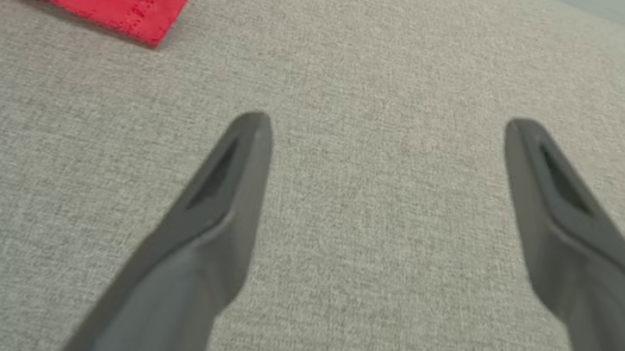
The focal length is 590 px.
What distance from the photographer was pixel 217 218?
82mm

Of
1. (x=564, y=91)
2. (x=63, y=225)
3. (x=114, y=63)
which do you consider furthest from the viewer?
(x=564, y=91)

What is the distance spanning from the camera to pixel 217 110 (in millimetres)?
236

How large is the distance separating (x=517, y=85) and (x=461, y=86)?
3.9 centimetres

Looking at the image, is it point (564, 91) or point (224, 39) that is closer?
point (224, 39)

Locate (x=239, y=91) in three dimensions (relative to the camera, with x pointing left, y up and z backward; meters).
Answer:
(0.030, 0.036, -0.246)

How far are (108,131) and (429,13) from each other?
0.677ft

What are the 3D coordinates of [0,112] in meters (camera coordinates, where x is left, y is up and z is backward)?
(0.108, 0.023, -0.209)

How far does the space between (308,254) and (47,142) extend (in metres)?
0.098

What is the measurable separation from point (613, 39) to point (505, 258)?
0.913 feet

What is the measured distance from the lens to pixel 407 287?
0.210m

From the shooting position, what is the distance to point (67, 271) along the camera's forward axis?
0.602 ft

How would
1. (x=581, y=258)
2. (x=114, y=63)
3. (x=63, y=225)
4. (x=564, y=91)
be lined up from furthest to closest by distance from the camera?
1. (x=564, y=91)
2. (x=114, y=63)
3. (x=63, y=225)
4. (x=581, y=258)

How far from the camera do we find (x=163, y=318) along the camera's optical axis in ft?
0.234

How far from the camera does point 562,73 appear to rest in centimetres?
33.8

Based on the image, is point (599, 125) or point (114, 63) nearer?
point (114, 63)

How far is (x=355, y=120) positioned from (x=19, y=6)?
0.488 ft

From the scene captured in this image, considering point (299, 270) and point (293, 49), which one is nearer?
point (299, 270)

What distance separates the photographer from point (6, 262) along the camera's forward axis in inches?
7.11

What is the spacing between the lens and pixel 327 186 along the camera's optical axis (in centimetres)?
22.7

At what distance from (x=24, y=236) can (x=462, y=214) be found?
0.514ft

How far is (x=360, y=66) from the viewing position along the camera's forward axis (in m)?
0.281

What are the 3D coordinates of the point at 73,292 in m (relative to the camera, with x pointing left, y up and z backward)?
(0.070, -0.034, -0.181)
